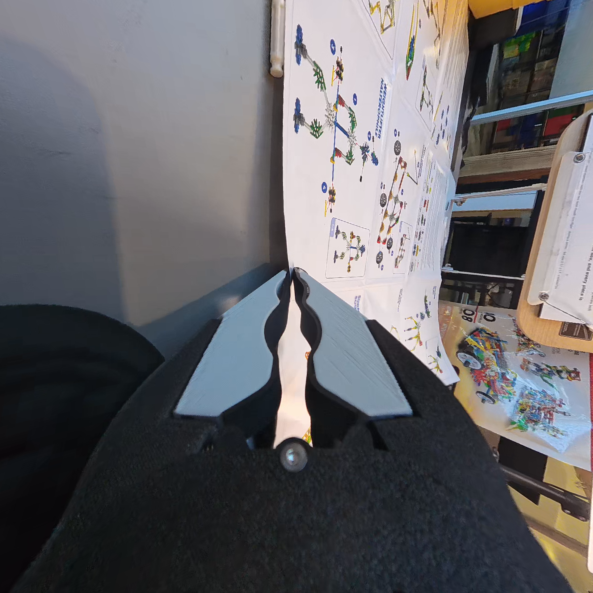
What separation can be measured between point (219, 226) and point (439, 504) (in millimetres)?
115

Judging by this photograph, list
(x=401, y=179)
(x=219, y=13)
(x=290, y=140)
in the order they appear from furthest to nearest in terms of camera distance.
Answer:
(x=401, y=179), (x=290, y=140), (x=219, y=13)

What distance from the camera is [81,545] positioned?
0.136ft

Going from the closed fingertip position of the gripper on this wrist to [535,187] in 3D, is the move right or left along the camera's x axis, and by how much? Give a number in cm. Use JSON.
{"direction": "right", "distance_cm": 37.5}

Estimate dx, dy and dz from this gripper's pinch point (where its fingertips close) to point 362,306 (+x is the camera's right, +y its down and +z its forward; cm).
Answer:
(6.4, 2.4, 8.8)

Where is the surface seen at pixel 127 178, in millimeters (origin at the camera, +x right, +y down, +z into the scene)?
(-57, -40, 84)

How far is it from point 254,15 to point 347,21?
3.26 inches

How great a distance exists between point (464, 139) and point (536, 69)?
5721mm

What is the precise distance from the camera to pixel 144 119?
8.5 cm

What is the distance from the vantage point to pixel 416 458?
0.055 m

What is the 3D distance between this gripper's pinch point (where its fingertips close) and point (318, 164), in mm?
71

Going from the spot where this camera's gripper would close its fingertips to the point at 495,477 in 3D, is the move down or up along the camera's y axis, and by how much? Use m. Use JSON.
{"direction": "down", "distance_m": 0.052}

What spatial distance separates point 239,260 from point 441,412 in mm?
103

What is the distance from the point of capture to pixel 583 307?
36.2 cm

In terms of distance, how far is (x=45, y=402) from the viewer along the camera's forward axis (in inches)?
2.49

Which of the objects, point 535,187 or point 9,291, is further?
point 535,187

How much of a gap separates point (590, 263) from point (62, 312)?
565 mm

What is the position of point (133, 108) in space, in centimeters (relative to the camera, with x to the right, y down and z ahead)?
(-5.4, -6.2, 8.2)

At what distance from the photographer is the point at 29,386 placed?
0.201 feet

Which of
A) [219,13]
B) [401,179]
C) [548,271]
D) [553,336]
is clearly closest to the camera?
[219,13]

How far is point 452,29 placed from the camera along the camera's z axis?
323 millimetres

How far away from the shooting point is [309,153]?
14.8cm

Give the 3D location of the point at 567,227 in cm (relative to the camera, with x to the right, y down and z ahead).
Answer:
(38.7, -9.9, 35.6)

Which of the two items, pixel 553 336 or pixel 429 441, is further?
pixel 553 336

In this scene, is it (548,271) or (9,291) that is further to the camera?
(548,271)

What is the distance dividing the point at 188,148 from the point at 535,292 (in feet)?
1.603

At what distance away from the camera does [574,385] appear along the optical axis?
15.46 inches
